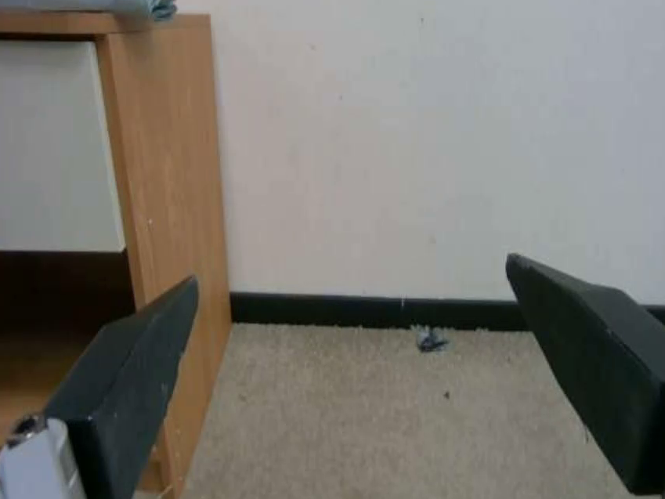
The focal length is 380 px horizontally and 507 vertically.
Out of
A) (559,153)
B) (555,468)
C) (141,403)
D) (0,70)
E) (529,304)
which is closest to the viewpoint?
(141,403)

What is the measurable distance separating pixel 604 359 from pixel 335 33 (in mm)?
632

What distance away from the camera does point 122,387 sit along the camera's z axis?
0.082 m

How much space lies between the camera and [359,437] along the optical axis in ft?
2.021

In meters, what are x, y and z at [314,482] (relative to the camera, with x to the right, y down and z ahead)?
(-0.026, 0.251, 0.554)

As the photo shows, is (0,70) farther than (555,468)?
No

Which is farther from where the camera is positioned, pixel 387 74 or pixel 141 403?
pixel 387 74

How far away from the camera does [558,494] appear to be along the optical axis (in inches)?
22.17

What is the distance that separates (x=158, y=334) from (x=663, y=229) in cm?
97.4

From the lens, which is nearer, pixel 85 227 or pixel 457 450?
pixel 85 227

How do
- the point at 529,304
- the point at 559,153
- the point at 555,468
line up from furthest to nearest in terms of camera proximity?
1. the point at 559,153
2. the point at 555,468
3. the point at 529,304

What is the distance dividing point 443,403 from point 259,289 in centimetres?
39.2

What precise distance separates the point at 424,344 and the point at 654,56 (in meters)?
0.555

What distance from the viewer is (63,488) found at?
2.60 inches

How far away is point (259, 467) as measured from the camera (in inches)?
22.21

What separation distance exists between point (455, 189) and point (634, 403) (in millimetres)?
689

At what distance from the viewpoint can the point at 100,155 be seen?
35.1 centimetres

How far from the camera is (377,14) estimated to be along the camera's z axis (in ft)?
2.093

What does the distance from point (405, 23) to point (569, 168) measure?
377 mm

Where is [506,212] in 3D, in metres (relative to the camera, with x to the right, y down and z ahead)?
(0.339, -0.054, 0.756)

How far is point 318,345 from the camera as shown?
77.4cm

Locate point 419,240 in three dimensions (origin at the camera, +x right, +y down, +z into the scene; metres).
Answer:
(0.172, -0.012, 0.771)

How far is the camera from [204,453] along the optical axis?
1.877ft
